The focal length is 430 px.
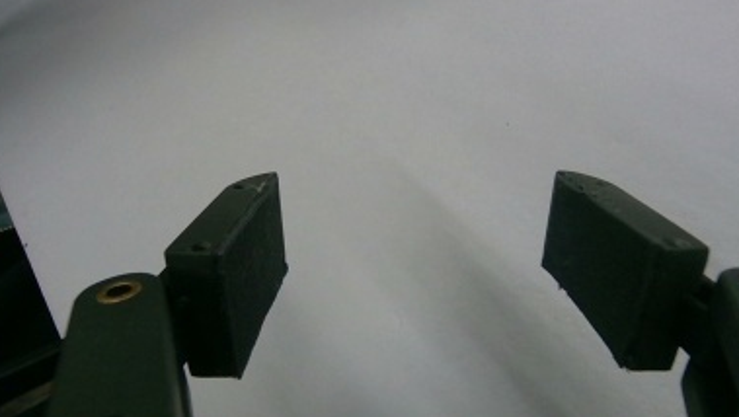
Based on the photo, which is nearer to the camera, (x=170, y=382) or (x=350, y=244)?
(x=170, y=382)

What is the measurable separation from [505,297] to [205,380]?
0.108 m

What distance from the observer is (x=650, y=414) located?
113 millimetres

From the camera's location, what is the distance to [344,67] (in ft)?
0.682

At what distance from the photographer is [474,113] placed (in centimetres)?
17.5

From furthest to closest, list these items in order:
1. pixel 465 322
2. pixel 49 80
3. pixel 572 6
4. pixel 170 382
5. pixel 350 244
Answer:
pixel 49 80, pixel 572 6, pixel 350 244, pixel 465 322, pixel 170 382

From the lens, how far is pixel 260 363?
0.489 ft

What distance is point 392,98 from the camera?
19.1 centimetres

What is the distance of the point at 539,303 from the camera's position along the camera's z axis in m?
0.134

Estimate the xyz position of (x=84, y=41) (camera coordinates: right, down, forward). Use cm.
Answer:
(-18.2, -10.7, 27.7)

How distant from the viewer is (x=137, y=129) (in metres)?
0.224

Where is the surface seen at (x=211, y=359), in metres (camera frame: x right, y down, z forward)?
(-0.029, 0.028, 0.078)

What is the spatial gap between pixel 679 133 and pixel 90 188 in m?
0.257

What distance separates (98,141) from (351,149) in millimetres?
142

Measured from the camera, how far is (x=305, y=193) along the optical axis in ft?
0.584

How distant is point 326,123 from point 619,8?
0.458 ft

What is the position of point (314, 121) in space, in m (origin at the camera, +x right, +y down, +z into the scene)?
(-0.025, -0.040, 0.196)

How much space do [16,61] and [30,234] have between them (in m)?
0.152

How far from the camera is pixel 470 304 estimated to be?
5.50 inches

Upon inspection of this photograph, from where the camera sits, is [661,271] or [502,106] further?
[502,106]

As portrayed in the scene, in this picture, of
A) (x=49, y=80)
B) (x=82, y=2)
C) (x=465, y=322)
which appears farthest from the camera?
(x=82, y=2)

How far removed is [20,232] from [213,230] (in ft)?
0.620

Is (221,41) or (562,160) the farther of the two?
(221,41)
